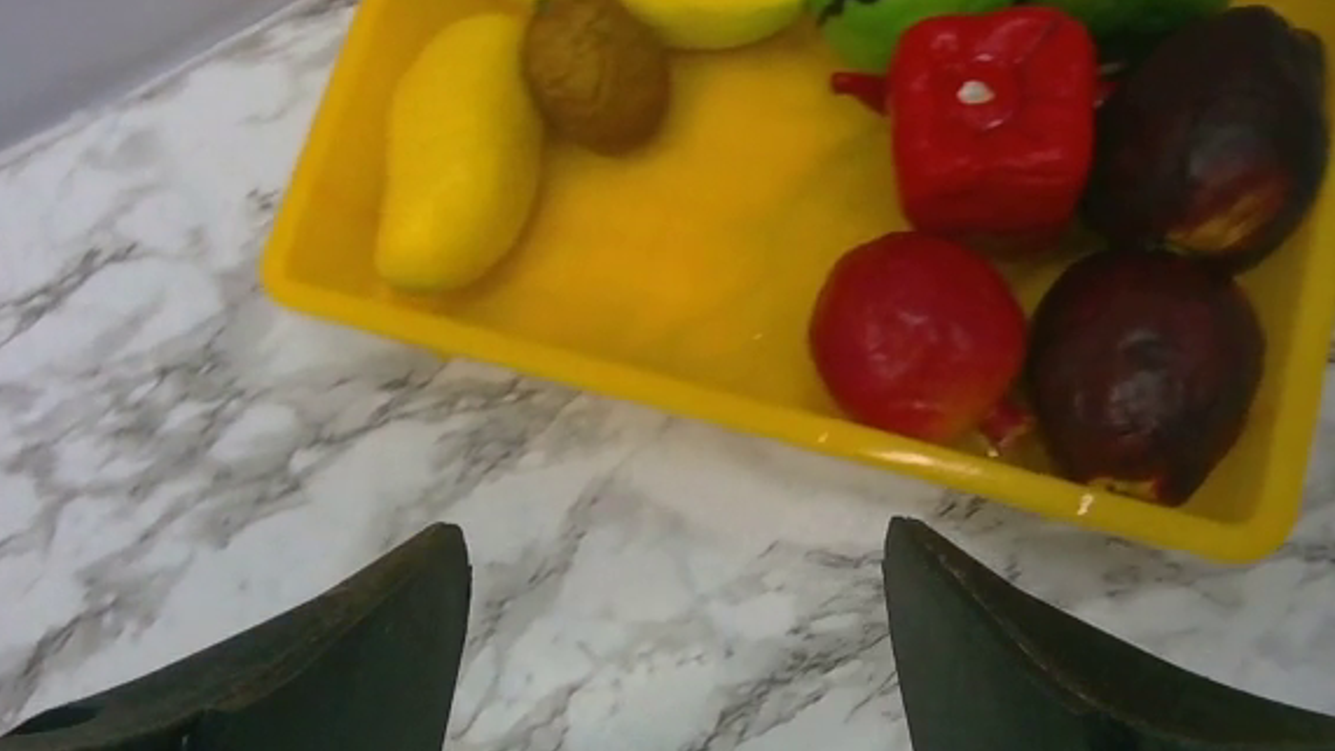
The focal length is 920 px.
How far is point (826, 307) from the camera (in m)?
0.316
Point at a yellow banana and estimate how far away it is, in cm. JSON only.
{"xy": [707, 3], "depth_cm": 36.8}
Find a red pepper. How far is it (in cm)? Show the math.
Position in the image: (987, 97)
Endpoints: (937, 18), (1058, 235)
Size in pixels = sqrt((1058 - 937)**2 + (235 - 18)**2) = 248 px
Physical size ~ 8.2 cm
Distance from the camera = focal length * physical size / size in pixels = 920 * 8.2 / 248 = 30.4 cm
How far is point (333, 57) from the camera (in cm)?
43.8
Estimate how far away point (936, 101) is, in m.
0.296
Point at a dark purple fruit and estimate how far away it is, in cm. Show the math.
Position in the image: (1149, 342)
Endpoints: (1110, 487), (1171, 257)
Size in pixels = sqrt((1171 - 1110)**2 + (487 - 257)**2) = 238 px
Physical size ~ 7.8 cm
Distance from the camera = focal length * physical size / size in pixels = 920 * 7.8 / 238 = 30.2 cm
